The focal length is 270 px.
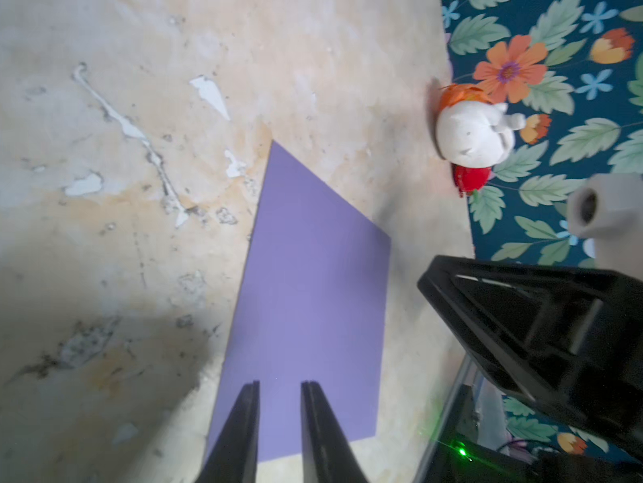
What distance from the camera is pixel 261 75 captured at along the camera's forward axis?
149 mm

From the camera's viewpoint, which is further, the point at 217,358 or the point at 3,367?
the point at 217,358

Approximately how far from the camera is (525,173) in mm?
499

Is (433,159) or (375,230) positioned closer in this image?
(375,230)

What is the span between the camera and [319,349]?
0.164 meters

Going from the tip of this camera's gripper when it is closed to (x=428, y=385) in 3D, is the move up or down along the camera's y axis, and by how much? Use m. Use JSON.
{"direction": "down", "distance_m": 0.092}

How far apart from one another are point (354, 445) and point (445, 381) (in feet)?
0.676

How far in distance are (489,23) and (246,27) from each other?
509 mm

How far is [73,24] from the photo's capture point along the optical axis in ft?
0.269

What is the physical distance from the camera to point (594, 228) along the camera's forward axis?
0.568 ft

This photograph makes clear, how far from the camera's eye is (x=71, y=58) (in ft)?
0.265

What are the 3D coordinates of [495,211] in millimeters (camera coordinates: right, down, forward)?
(306, -50, 529)

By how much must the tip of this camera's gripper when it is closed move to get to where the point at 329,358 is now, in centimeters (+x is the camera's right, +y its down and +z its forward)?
(1.6, 1.8, 7.7)

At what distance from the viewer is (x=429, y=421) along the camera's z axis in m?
0.297

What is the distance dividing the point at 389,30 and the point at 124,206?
1.077ft

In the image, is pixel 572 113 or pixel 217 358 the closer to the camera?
pixel 217 358

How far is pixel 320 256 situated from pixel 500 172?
475mm

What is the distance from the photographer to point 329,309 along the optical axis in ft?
0.573

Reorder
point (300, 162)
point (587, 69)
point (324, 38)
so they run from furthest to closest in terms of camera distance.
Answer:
point (587, 69) > point (324, 38) > point (300, 162)

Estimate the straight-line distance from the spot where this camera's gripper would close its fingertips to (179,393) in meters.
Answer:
0.043

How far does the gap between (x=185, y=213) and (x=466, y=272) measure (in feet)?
0.505

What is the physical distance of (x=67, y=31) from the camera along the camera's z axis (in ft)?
0.264

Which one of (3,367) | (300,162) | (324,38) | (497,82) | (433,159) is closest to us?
(3,367)

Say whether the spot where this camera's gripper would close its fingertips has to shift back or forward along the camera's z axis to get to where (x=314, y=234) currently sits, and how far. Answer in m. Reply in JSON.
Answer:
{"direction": "forward", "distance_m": 0.076}

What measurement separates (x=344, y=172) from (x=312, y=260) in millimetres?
74

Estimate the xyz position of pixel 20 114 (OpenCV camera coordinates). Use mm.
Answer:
(-90, -36, 70)

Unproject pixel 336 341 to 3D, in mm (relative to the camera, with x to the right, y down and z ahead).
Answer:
(8, 61, 177)
